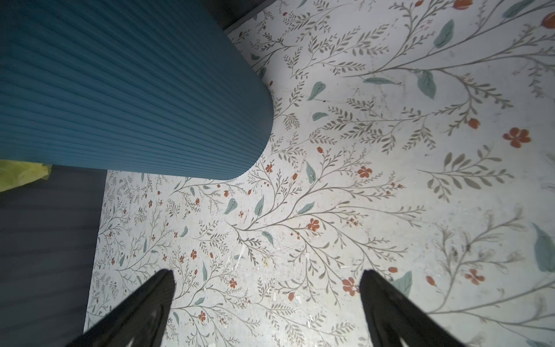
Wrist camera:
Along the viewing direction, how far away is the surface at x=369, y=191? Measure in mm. About 231 mm
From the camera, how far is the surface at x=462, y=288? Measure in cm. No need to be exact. About 18 cm
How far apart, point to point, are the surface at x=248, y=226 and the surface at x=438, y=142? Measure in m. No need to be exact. About 0.26 m
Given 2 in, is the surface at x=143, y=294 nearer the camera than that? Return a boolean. False
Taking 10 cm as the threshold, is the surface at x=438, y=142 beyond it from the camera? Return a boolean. True
